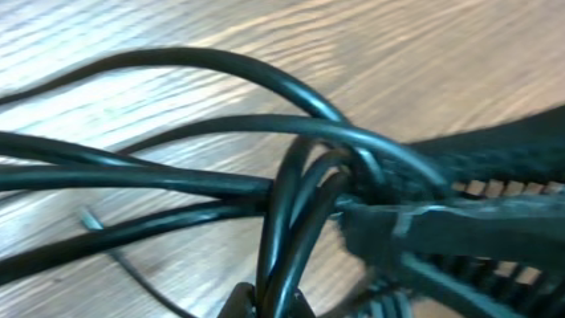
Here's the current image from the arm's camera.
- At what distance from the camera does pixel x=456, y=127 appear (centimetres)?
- About 43 cm.
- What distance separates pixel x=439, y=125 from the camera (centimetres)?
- About 42 cm.
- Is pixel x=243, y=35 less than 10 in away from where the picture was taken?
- No.
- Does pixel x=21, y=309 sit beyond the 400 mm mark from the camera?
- No.
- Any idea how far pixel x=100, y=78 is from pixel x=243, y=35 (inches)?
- About 4 in.
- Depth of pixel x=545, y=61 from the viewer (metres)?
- About 0.49 m.
